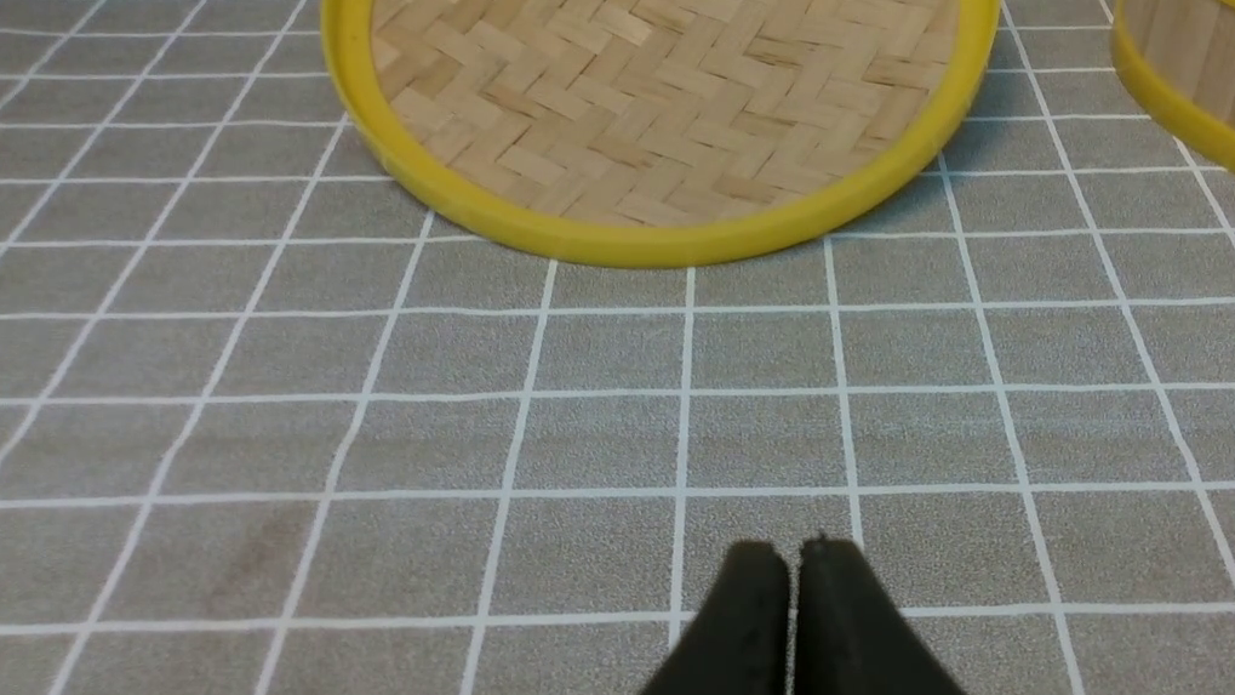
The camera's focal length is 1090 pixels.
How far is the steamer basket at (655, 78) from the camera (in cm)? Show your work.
Actual size ≈ 23.0 cm
Opposite edges: (335, 82), (978, 82)
Size in the image = 978 − 335 = 643 px
Distance from the camera = focal length × actual size / size in the image = 1090 × 23.0 / 643 = 39.0 cm
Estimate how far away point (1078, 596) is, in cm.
27.2
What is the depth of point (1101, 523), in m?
0.289
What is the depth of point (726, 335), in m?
0.344
